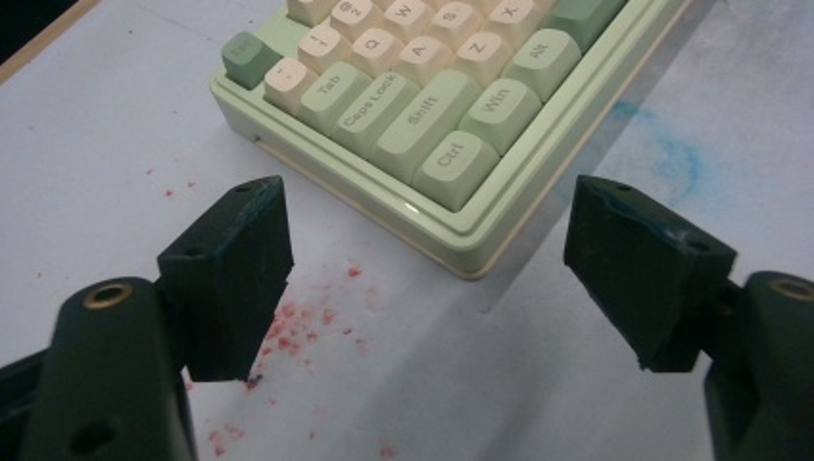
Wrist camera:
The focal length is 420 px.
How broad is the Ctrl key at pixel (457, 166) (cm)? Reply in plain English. roughly 2.2cm
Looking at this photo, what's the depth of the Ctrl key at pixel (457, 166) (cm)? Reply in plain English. I'd say 12.1cm.
